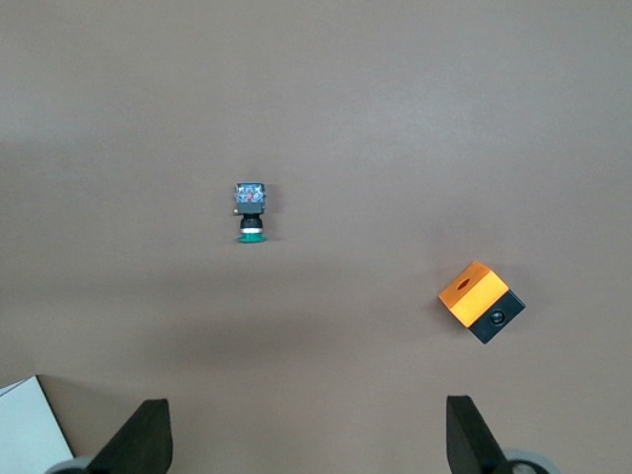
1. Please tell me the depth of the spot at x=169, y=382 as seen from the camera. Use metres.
0.69 metres
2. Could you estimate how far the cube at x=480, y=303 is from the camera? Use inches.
22 inches
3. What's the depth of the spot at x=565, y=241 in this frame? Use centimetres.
63 centimetres
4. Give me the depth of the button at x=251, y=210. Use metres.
0.62 metres
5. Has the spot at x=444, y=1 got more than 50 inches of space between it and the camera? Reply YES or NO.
NO
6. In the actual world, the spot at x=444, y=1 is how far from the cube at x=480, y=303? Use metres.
0.39 metres
